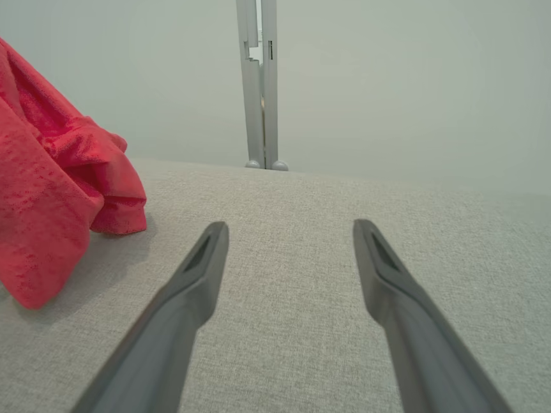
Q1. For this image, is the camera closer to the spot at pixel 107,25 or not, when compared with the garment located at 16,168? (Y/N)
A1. N

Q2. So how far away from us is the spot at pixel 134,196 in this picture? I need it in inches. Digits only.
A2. 11.1

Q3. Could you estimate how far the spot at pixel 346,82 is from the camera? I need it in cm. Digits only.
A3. 63.8

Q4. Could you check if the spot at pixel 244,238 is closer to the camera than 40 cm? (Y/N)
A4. Y

